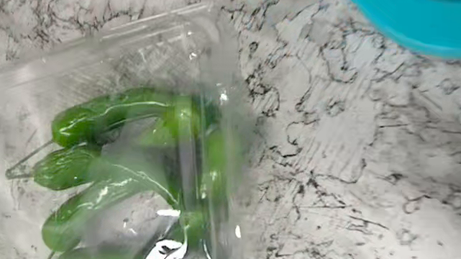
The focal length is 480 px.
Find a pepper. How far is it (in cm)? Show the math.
Location: (91, 120)
Endpoints: (53, 137), (173, 93)
Size in the image = sqrt((173 - 53)^2 + (137 - 93)^2) = 128 px
Physical size ≈ 7.1 cm
Depth = focal length * physical size / size in the image = 480 * 7.1 / 128 = 26.6 cm
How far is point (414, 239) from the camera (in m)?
0.220
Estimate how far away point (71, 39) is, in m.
0.322
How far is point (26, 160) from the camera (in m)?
0.319
